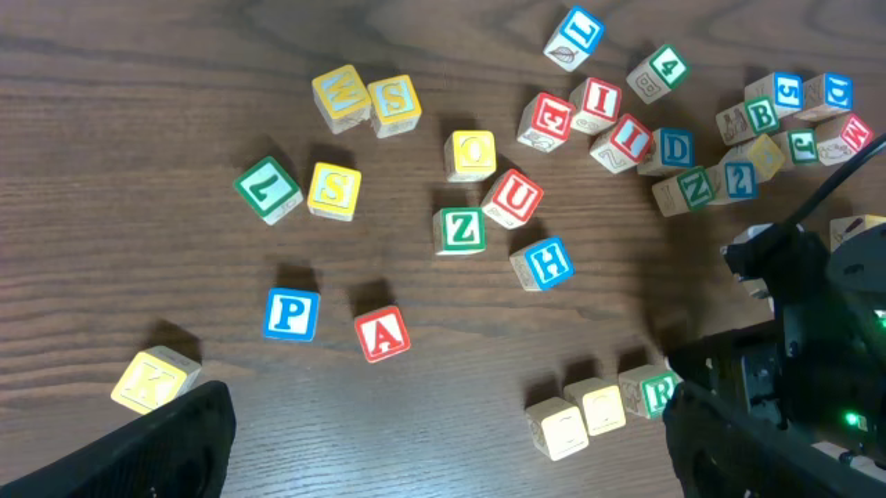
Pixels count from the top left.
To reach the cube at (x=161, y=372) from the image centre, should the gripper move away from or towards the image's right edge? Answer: Away from
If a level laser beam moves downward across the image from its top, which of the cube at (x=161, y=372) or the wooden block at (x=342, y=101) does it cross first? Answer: The wooden block
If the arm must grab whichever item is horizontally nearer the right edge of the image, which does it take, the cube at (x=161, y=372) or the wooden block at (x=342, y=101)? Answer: The wooden block
